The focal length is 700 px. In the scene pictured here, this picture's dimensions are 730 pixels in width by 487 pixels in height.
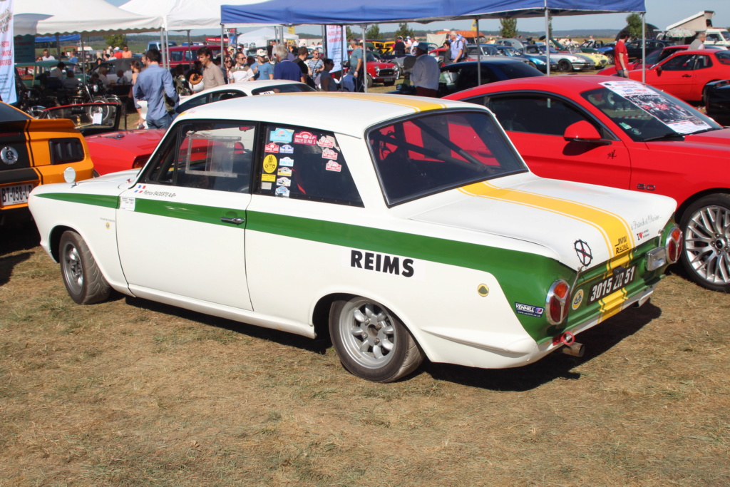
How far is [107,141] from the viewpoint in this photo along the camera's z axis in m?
8.09

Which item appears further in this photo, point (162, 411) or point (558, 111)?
point (558, 111)

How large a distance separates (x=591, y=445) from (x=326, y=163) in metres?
2.06

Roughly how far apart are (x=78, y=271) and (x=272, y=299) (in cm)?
228

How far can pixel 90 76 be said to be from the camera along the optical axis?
2447cm

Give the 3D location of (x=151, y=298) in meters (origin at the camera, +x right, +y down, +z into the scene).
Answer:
(-1.54, 0.40, 5.05)

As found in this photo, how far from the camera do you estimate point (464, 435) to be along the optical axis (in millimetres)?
3529

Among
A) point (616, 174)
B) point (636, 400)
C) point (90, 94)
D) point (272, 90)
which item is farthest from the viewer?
point (90, 94)

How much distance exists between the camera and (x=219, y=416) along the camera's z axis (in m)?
3.86

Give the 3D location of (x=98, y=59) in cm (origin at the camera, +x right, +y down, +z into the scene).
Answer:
(-1219, -842, 3206)

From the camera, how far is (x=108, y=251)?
514cm

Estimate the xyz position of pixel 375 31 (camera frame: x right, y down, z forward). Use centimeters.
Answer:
(110, -2250, 7444)

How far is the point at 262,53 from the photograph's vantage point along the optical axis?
109 ft

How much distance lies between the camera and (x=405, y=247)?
3631mm

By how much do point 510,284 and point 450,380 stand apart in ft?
3.34

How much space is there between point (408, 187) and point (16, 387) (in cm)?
269

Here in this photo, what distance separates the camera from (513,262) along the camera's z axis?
132 inches

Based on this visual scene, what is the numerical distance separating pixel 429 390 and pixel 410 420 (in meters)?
0.36

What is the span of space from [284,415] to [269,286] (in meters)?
0.80

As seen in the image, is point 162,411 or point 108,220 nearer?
point 162,411

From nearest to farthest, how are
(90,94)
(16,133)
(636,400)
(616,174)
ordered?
1. (636,400)
2. (616,174)
3. (16,133)
4. (90,94)

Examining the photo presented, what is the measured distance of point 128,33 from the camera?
17891mm

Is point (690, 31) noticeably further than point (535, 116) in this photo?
Yes
